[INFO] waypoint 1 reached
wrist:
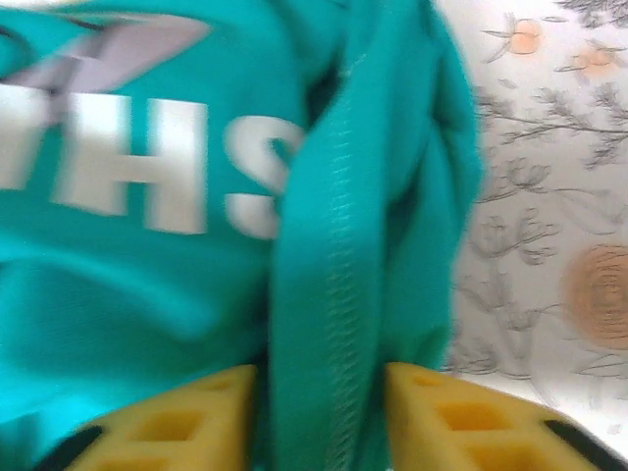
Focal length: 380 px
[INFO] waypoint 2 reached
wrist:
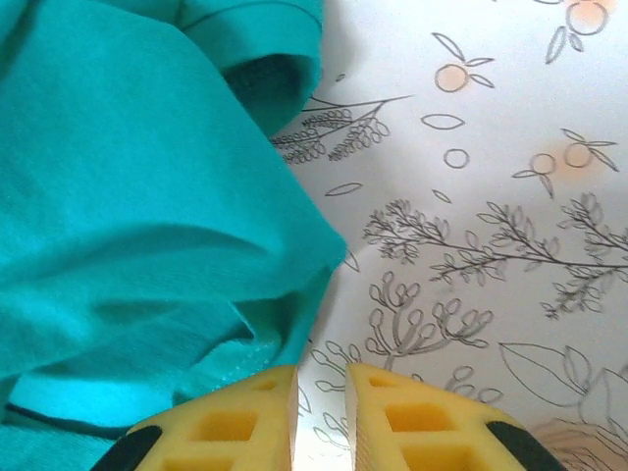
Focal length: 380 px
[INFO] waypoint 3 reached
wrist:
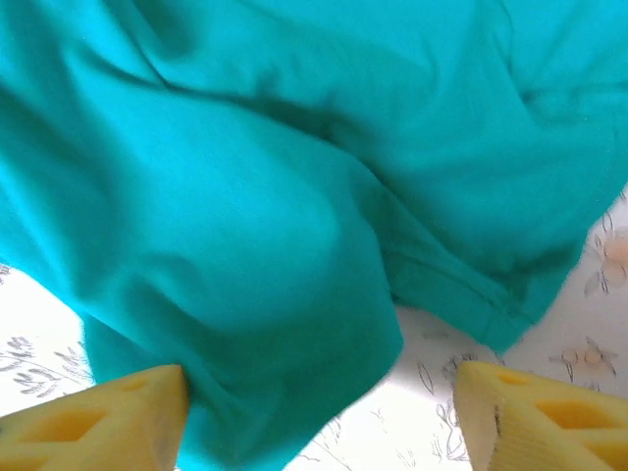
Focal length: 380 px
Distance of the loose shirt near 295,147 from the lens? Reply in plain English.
0.120m or so.
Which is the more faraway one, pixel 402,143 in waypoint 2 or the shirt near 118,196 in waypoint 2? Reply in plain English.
That would be pixel 402,143 in waypoint 2.
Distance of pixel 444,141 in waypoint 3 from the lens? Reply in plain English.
I'd say 0.155m.
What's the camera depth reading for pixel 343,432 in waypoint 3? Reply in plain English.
0.168m from the camera.
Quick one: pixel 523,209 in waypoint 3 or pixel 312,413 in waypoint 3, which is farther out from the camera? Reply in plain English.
Pixel 523,209 in waypoint 3 is further.
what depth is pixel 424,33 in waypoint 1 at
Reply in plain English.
It's about 0.122m away.
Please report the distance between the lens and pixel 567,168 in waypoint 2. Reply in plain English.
Its depth is about 0.103m.
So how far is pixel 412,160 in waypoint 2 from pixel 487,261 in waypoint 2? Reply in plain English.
~0.036m
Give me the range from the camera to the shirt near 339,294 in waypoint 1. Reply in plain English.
Depth: 0.086m.
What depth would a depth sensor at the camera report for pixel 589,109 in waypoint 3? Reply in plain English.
About 0.156m.
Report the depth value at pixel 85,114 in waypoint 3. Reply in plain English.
About 0.119m from the camera.
